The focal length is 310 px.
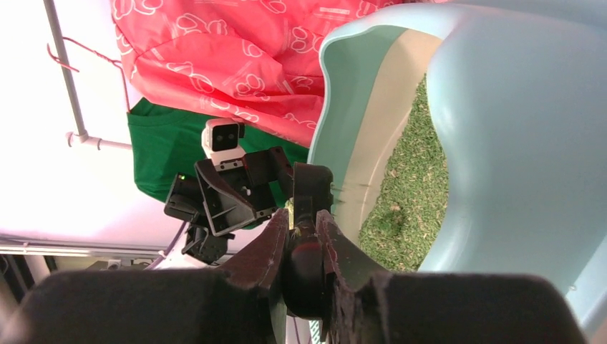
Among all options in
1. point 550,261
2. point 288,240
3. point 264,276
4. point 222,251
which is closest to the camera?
point 264,276

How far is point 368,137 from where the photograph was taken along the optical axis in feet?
1.435

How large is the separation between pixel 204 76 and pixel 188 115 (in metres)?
0.161

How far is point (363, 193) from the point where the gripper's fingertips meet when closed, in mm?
341

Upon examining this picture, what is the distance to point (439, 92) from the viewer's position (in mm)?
135

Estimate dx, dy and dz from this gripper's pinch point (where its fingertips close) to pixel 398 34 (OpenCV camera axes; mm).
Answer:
(105, -178, 201)

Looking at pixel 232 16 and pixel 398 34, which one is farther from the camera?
pixel 232 16

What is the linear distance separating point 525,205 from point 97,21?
0.582m

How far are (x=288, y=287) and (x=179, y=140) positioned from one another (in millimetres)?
515

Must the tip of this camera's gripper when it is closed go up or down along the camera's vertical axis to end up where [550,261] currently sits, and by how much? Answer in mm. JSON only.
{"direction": "down", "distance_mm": 22}

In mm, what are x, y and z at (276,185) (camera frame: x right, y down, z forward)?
(-46, 15, 482)

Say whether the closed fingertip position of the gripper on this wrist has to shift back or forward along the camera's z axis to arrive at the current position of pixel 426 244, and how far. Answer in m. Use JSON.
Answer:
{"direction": "forward", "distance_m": 0.229}

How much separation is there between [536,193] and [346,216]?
366mm

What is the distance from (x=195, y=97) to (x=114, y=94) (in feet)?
0.758

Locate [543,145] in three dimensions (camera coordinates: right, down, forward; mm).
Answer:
(100, -13, 128)

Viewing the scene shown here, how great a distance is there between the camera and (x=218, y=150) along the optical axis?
446 millimetres

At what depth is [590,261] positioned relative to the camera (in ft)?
0.470

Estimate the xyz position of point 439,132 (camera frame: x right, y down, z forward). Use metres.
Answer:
(0.060, -0.019, 0.139)

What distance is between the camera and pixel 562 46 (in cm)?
13.6

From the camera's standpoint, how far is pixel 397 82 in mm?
404

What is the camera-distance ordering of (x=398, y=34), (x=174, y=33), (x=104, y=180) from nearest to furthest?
(x=398, y=34) < (x=174, y=33) < (x=104, y=180)

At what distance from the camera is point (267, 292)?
0.066m

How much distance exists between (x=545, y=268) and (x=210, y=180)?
337 mm

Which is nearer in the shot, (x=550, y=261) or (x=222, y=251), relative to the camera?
(x=550, y=261)

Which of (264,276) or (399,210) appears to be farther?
(399,210)

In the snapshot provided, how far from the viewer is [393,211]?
1.473 feet

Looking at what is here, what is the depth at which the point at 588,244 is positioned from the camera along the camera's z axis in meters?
0.141
